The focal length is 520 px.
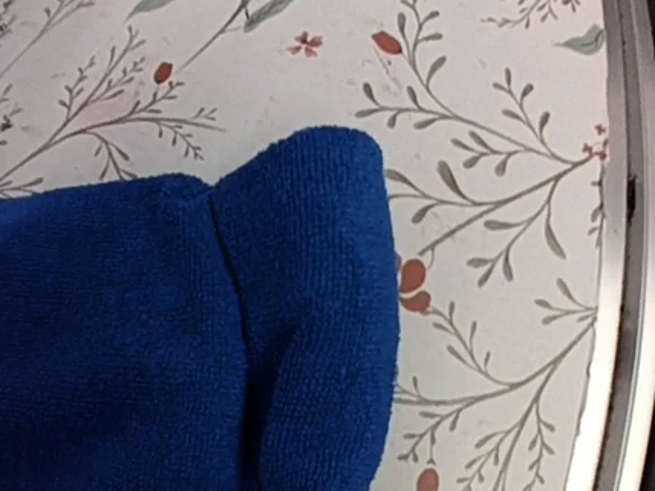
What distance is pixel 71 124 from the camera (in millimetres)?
141

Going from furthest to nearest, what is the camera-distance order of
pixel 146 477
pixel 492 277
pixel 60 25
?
pixel 60 25
pixel 492 277
pixel 146 477

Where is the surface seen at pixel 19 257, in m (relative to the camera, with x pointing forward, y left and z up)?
(0.110, 0.074, -0.003)

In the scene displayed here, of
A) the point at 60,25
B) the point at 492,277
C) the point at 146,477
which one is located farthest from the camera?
the point at 60,25

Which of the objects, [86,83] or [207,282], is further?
[86,83]

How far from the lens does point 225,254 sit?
0.355ft

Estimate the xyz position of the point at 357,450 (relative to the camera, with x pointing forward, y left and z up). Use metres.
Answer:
(0.086, -0.005, -0.036)

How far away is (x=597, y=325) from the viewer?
128 millimetres

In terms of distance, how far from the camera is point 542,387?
122 millimetres

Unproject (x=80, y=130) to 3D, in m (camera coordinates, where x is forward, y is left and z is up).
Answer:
(0.140, 0.073, 0.034)

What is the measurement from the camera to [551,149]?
0.482 ft

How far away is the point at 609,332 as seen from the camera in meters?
0.13

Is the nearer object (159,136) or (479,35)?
(159,136)

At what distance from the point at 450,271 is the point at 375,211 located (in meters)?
0.04

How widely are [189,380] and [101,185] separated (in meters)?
0.05

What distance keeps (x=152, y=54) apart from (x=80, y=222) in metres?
0.07

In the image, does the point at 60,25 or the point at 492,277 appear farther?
the point at 60,25

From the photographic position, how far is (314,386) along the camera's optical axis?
3.50 inches

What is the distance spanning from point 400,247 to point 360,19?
0.260 ft

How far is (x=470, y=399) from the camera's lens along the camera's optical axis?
120 mm

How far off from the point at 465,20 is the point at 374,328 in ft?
0.40

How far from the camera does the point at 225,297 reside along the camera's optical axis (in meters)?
0.11
